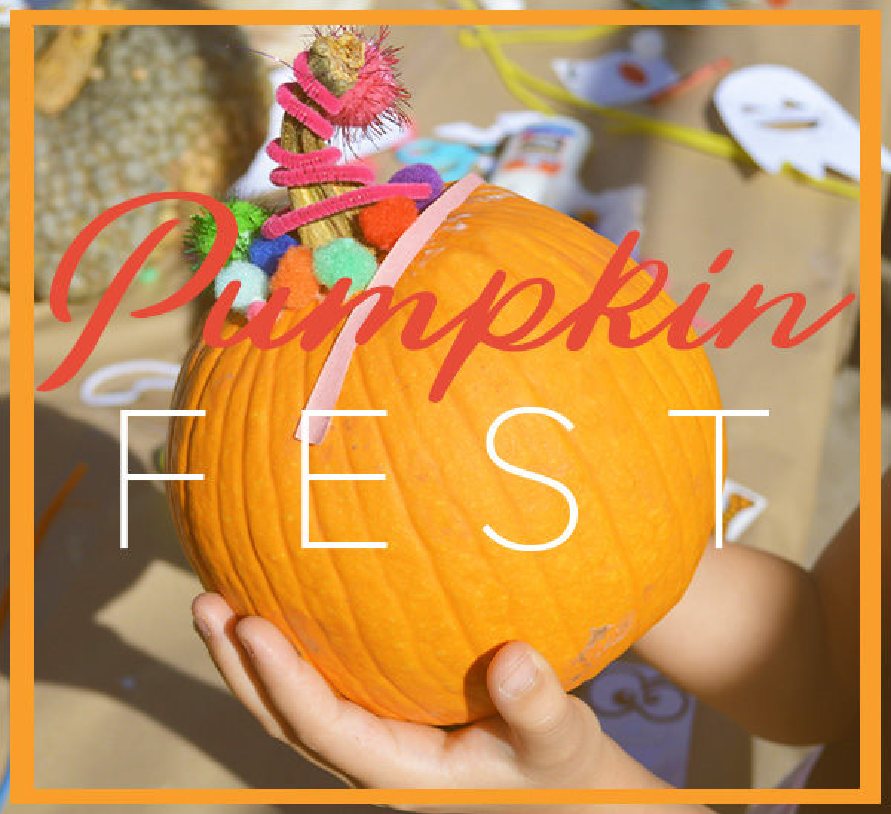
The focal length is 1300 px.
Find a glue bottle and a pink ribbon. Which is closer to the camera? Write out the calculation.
Glue bottle: at (544, 161), depth ≈ 54.4 cm
Pink ribbon: at (357, 318), depth ≈ 30.6 cm
Comparison: 30.6 < 54.4
Closer: pink ribbon
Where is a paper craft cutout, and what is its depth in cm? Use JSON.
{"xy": [619, 73], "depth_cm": 59.7}
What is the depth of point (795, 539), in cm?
47.8
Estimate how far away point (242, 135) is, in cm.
52.0
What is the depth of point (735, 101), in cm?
57.0
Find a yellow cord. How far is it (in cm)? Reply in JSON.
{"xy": [612, 113], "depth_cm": 57.9}
